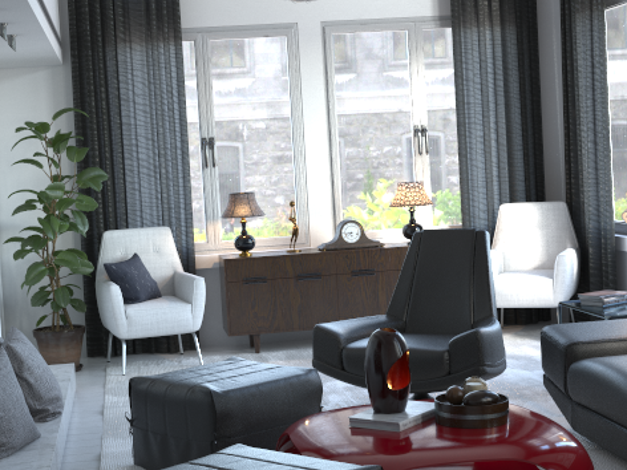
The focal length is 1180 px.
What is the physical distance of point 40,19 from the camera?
536 cm

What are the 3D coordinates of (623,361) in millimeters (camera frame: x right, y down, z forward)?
(1157, 474, 4477)

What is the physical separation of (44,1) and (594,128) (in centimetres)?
345

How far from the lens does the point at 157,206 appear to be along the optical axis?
24.5 feet

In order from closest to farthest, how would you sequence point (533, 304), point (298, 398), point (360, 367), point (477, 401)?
point (477, 401) → point (298, 398) → point (360, 367) → point (533, 304)

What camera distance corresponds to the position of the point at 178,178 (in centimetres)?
754

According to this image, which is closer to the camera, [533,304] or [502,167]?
[533,304]

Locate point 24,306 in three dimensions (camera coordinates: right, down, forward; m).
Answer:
(-1.87, 0.46, 7.52)

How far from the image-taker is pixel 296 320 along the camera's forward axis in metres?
7.32

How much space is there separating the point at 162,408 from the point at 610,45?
13.9 ft

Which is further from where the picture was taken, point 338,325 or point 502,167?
point 502,167

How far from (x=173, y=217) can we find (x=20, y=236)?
993mm

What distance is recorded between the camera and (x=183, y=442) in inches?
174

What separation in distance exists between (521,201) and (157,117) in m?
2.46

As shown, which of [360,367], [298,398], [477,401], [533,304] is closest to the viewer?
[477,401]

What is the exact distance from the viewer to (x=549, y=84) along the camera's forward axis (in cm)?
802

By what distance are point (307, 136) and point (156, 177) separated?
1.05 meters

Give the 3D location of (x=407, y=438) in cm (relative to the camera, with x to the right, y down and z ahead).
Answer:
(29, 64, 372)

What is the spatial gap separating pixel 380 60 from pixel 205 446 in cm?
410

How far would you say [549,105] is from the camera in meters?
8.03

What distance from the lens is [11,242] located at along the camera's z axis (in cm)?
749

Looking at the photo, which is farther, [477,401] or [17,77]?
[17,77]

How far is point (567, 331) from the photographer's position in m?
4.92
